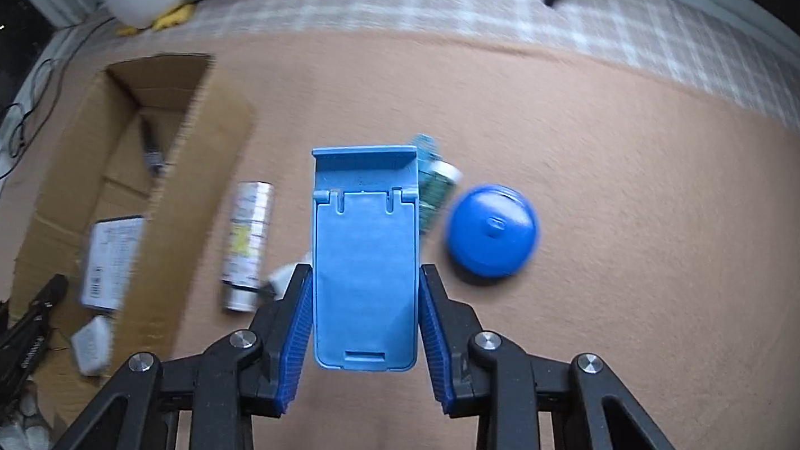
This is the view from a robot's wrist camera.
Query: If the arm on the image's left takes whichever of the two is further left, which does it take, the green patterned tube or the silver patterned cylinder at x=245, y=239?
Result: the silver patterned cylinder
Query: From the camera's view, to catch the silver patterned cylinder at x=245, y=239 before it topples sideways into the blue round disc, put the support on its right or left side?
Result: right
